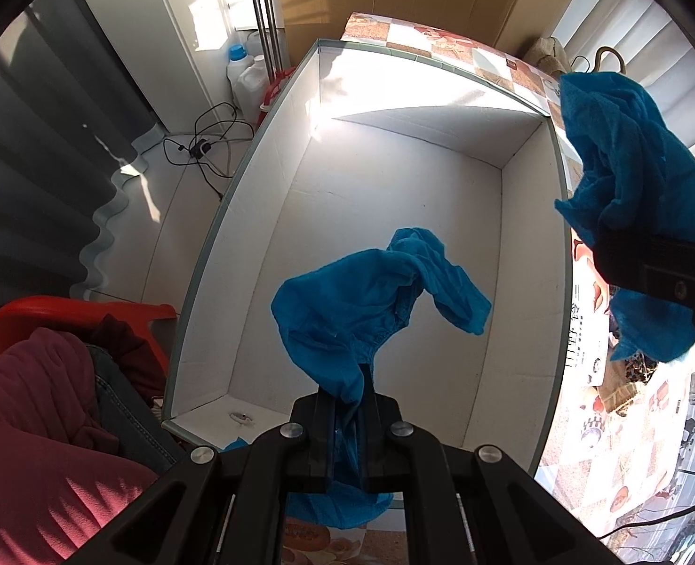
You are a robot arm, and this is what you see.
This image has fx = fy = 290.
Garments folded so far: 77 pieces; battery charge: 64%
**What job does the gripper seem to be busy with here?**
It seems to be handling a piece of blue fabric over an open box.

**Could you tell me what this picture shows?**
A black gripper holds blue cloth over an open white box on a patterned tablecloth, with more blue cloth at the right and a seated person partly visible at the left.

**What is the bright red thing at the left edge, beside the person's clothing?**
A red plastic chair

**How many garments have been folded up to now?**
So far, 77 pieces have been folded.

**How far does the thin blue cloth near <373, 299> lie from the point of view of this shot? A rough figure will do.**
101 mm

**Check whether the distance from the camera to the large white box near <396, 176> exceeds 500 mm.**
nope

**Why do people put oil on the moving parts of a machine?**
Oil reduces friction, so the parts move smoothly and wear out more slowly.

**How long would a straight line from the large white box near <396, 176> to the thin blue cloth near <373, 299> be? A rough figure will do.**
186 mm

